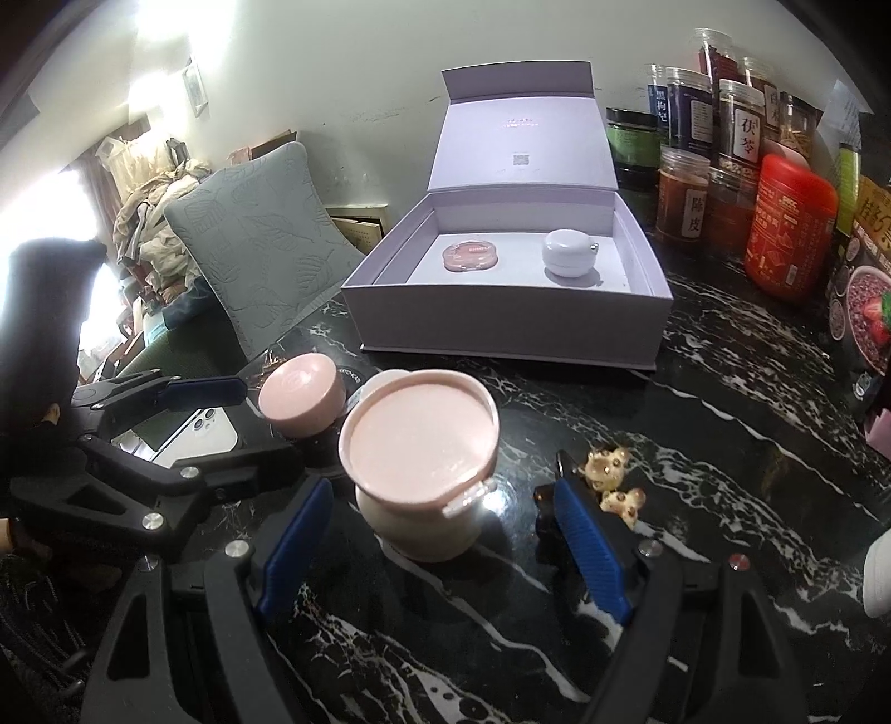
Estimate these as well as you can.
- How wide does the pink lid measure?
[A] 3.9 centimeters
[B] 2.6 centimeters
[C] 1.7 centimeters
[D] 5.8 centimeters
- D
- In terms of depth, which comes first from the camera: the leaf-patterned cushion or the pink lid?
[A] the pink lid
[B] the leaf-patterned cushion
- A
